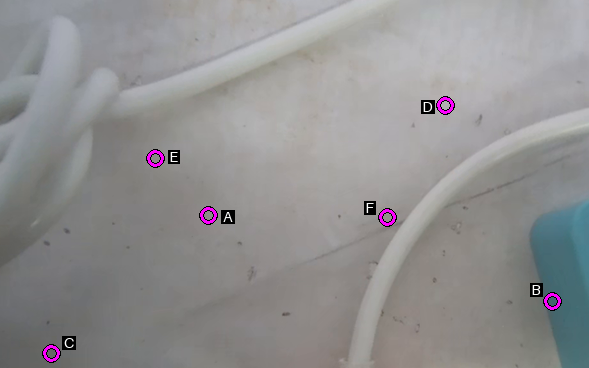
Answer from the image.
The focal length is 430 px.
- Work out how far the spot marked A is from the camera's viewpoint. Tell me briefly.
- I'd say 0.160 m.
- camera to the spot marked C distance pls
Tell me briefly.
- Close to 0.158 m.
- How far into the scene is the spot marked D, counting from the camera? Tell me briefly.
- Its depth is about 0.155 m.
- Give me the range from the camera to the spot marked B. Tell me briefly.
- It's roughly 0.129 m from the lens.
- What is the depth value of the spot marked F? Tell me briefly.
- Maybe 0.150 m.
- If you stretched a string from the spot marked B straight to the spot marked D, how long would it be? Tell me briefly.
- Approximately 0.075 m.
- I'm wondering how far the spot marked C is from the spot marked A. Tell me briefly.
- Just about 0.066 m.
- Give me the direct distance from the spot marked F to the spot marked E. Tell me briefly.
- 0.082 m
